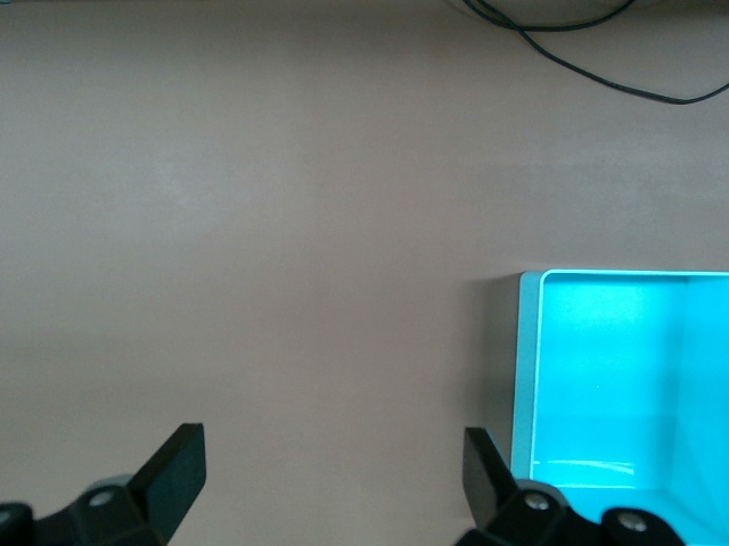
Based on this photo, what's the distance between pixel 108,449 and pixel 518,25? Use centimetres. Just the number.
80.1
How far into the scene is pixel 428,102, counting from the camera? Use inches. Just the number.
22.4
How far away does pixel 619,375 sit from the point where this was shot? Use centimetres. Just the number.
59.2
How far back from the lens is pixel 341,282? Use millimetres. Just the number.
592
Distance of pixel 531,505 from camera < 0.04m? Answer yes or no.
No
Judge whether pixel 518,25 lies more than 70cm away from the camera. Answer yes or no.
No
